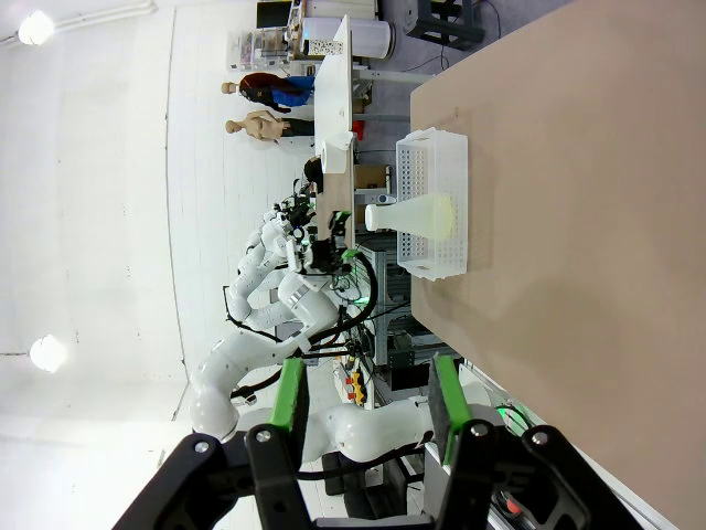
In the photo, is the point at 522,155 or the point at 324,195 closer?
the point at 522,155

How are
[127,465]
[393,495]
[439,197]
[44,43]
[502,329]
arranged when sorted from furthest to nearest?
[44,43]
[127,465]
[393,495]
[439,197]
[502,329]

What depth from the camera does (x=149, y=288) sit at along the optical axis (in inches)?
160.20

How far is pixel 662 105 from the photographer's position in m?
0.300

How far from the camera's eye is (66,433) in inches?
116.85

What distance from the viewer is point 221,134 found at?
410.4cm

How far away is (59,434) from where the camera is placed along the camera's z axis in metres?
2.915

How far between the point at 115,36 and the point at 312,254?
4647mm

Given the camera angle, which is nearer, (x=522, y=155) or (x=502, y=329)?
(x=522, y=155)

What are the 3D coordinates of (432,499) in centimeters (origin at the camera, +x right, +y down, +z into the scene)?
(24.9, 72.3, 111.5)

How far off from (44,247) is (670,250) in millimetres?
5095

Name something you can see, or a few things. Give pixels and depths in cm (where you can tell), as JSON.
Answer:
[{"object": "flask", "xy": [413, 214]}, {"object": "basket", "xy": [451, 166], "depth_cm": 71.3}]

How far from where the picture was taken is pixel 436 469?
1092 mm

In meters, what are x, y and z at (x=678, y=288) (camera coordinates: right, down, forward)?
(0.327, 0.017, 0.309)

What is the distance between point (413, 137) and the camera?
78.9cm

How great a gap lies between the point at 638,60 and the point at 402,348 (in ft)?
6.402

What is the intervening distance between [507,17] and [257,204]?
10.815ft

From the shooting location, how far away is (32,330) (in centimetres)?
365.7
